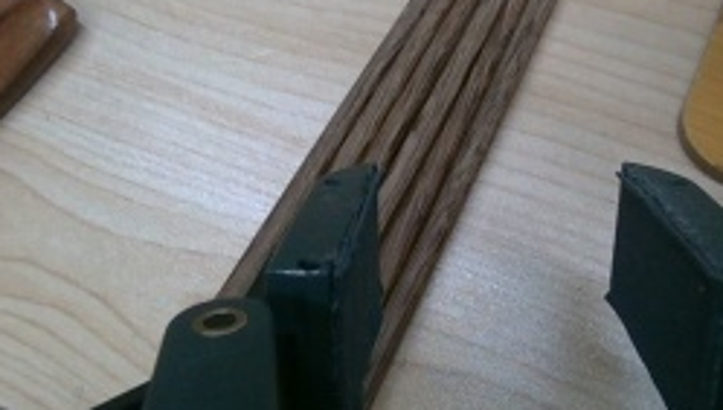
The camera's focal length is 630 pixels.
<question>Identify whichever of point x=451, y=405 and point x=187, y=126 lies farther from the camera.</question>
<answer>Point x=187, y=126</answer>
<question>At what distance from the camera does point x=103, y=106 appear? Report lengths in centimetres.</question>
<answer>16.2 cm</answer>
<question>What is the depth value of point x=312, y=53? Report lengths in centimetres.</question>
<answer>15.8 cm</answer>
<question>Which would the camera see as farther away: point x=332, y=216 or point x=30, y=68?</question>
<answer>Point x=30, y=68</answer>
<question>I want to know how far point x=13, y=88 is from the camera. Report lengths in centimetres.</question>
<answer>16.3 cm</answer>
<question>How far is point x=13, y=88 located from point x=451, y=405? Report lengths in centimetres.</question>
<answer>12.8 cm</answer>
